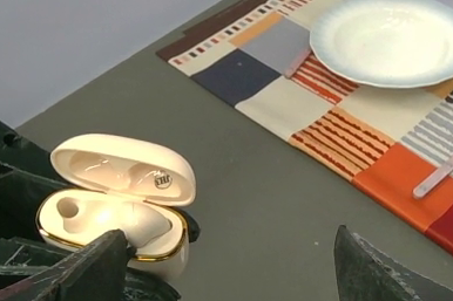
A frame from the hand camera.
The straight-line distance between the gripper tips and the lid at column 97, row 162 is 5.7 cm.
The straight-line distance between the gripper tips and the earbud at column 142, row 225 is 3.1 cm.
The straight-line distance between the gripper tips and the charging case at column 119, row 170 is 5.0 cm.
